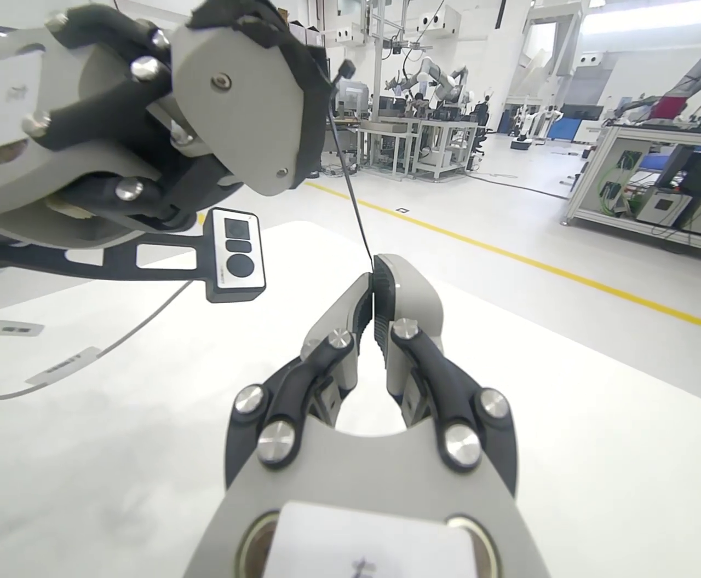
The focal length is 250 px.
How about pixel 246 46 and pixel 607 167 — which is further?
pixel 607 167

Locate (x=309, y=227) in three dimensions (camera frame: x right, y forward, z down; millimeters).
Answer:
(-172, 676, -119)

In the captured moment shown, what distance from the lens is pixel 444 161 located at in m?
3.67

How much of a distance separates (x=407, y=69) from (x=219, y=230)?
4594 millimetres

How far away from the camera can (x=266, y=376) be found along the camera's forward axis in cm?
30.2

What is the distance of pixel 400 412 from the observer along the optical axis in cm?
27.7

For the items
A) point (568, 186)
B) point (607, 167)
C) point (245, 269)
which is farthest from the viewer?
point (568, 186)

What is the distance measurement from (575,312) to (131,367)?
6.078 ft

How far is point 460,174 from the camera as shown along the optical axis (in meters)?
4.09

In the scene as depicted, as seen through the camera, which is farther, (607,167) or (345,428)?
(607,167)

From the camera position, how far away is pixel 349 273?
50.3 centimetres

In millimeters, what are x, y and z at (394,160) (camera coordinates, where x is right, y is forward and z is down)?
(341, 3638, -1640)

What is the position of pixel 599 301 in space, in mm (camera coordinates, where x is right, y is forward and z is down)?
(1409, 1509, 195)

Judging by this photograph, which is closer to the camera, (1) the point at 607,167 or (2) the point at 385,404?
(2) the point at 385,404

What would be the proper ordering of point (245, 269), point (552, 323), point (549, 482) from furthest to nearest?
point (552, 323)
point (549, 482)
point (245, 269)

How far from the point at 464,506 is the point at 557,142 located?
7.21 m

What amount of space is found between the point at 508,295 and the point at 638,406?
1327mm

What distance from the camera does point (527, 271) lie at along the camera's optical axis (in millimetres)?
1771

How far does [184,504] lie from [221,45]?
0.31 meters

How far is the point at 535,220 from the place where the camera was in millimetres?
2627

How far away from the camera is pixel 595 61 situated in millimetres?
4451

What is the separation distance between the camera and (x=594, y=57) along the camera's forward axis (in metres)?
4.43

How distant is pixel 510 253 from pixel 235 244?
2196mm
